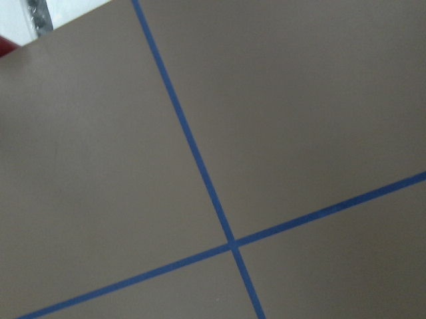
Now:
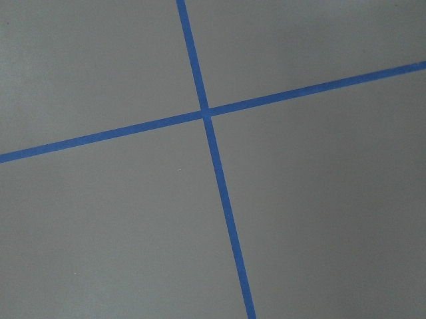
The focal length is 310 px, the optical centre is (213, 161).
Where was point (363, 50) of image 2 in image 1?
[376, 164]
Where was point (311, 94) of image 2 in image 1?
[330, 214]
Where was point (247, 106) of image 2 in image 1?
[270, 233]
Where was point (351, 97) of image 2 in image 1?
[371, 212]
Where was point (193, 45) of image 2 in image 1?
[212, 184]
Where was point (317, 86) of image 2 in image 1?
[335, 205]
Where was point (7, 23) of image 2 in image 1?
[61, 189]
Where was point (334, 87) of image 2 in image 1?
[352, 204]
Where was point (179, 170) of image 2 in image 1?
[217, 300]
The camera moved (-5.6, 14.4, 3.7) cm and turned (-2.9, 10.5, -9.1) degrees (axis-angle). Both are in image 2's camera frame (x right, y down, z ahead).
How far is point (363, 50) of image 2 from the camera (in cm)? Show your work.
Match in image 1: (376, 164)
Lens distortion: small
Corrected for the turn = (376, 164) rotated by (2.9, -10.5, 9.1) degrees = (308, 168)
Shift in y = 168 − 50 = 118 px
Pixels from centre = 168 − 161 = 7 px
Depth = (focal length × move down − pixels from centre × move ahead) / shift = (310 × 14.4 − 7 × 3.7) / 118 = (4464 − 25.9) / 118 = 4438.1 / 118 = 37.6 cm
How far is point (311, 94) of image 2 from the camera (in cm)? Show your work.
Match in image 1: (330, 214)
Lens distortion: small
Corrected for the turn = (330, 214) rotated by (2.9, -10.5, 9.1) degrees = (260, 208)
Shift in y = 208 − 94 = 114 px
Pixels from centre = 208 − 161 = 47 px
Depth = (focal length × move down − pixels from centre × move ahead) / shift = (310 × 14.4 − 47 × 3.7) / 114 = (4464 − 173.9) / 114 = 4290.1 / 114 = 37.6 cm
